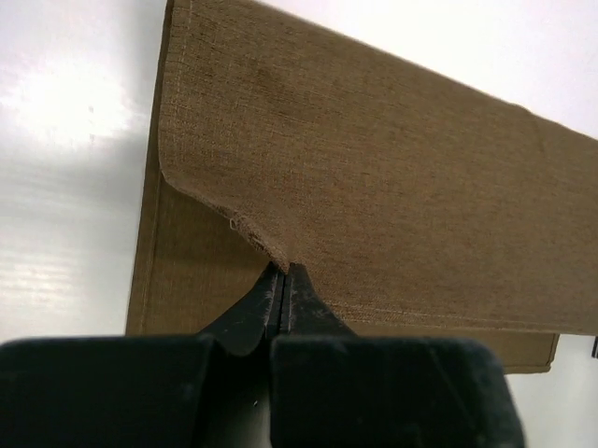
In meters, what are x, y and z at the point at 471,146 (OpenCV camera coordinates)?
(0.134, -0.066, 0.286)

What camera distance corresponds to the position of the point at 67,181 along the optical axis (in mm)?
196

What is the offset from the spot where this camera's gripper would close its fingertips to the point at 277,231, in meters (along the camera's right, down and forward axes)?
(-0.008, -0.015, 0.063)

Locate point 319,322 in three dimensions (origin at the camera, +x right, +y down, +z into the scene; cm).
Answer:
(0.4, 2.2, 8.5)

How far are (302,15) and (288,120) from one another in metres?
0.074

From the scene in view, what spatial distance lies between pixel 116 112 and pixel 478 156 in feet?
0.856

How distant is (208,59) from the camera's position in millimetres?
196

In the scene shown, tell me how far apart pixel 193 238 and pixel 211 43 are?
0.362 feet

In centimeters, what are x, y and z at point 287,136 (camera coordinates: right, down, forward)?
(-0.8, -5.5, 21.7)

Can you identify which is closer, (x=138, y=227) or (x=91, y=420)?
(x=91, y=420)

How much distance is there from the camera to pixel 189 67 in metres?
0.192

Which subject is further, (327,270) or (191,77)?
(327,270)

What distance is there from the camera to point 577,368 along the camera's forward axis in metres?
0.470

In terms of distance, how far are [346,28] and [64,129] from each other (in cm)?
18.5

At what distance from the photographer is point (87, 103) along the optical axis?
0.633ft

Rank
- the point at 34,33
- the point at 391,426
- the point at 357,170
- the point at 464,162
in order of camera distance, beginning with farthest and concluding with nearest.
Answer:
the point at 464,162 > the point at 357,170 > the point at 34,33 > the point at 391,426

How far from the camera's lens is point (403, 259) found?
10.17 inches

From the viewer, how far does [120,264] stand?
8.46 inches

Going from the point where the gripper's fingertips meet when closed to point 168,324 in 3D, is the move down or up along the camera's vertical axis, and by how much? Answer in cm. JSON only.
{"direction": "down", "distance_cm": 4.3}

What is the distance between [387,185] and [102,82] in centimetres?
18.2

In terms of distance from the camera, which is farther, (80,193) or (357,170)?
(357,170)

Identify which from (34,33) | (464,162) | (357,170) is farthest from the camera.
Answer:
(464,162)

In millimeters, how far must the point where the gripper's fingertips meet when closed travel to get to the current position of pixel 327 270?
85

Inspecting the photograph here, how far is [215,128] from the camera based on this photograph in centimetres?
20.0

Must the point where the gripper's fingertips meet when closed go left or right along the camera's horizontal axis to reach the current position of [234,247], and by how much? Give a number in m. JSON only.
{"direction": "left", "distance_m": 0.036}

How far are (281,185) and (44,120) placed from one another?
0.128 metres

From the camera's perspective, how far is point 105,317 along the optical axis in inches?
8.53
